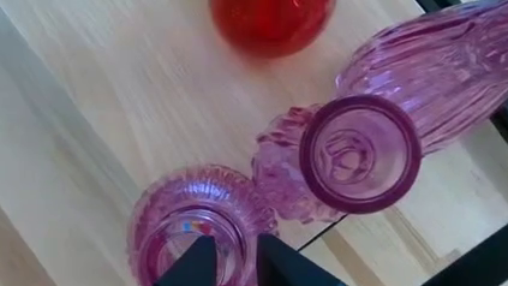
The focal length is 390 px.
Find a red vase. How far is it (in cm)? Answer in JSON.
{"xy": [273, 4], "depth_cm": 18.3}
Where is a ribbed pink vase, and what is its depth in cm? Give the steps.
Pixel: (452, 60)
Opposite edges: (447, 9), (487, 117)
Apparent size = sqrt((487 - 447)^2 + (117 - 9)^2) = 115 px
Physical size: about 4.3 cm
Depth = focal length * physical size / apparent size = 390 * 4.3 / 115 = 14.6 cm
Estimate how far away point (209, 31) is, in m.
0.23
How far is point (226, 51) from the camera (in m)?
0.23
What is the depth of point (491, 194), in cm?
26.4
